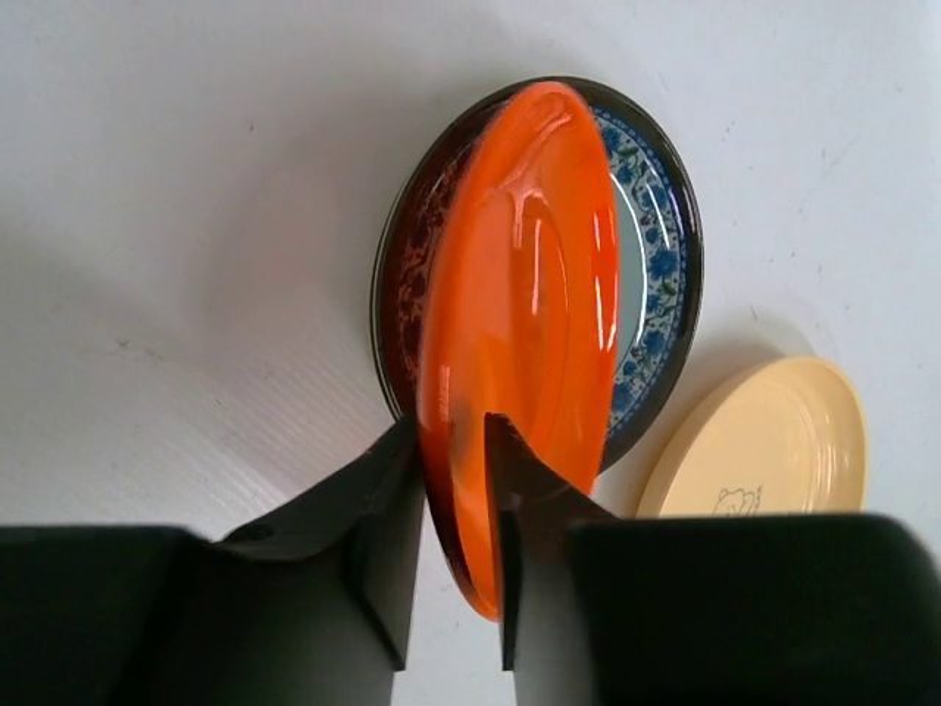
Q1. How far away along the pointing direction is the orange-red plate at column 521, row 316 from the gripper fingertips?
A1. 37 mm more.

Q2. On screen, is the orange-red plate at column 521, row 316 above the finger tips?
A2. Yes.

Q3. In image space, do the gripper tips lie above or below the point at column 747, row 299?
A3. The gripper tips appear below the point at column 747, row 299 in the shot.

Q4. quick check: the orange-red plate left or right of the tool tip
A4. Right.

